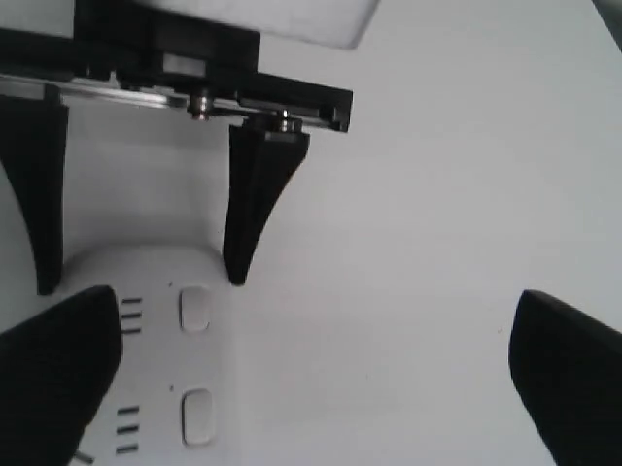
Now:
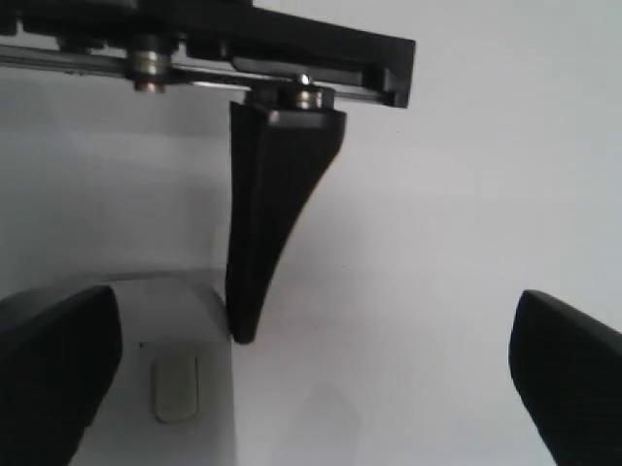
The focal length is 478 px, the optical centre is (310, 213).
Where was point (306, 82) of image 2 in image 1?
[286, 114]
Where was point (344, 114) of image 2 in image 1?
[308, 134]
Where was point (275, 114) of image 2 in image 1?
[268, 133]
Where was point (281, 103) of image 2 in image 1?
[270, 127]
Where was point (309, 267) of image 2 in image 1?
[279, 244]
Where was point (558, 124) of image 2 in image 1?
[459, 149]
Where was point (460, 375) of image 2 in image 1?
[383, 318]
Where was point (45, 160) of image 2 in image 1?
[83, 162]
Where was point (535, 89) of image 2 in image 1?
[444, 123]
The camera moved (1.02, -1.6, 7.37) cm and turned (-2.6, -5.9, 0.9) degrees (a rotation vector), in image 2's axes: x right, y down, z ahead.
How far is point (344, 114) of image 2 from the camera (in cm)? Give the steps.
In image 1: (308, 134)
Lens distortion: small
Corrected for the turn = (308, 134) rotated by (2.6, 5.9, -0.9) degrees = (356, 111)
Shift in x = 356 − 344 = 12 px
Pixels from centre = 356 − 310 = 46 px
Depth = (focal length × move right − pixels from centre × move ahead) / shift = (478 × 1.02 − 46 × 7.37) / 12 = (487.56 − 339.02) / 12 = 148.54 / 12 = 12.4 cm
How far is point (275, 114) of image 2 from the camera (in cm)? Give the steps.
In image 1: (268, 133)
Lens distortion: small
Corrected for the turn = (268, 133) rotated by (2.6, 5.9, -0.9) degrees = (316, 111)
Shift in x = 316 − 275 = 41 px
Pixels from centre = 316 − 310 = 6 px
Depth = (focal length × move right − pixels from centre × move ahead) / shift = (478 × 1.02 − 6 × 7.37) / 41 = (487.56 − 44.22) / 41 = 443.34 / 41 = 10.8 cm
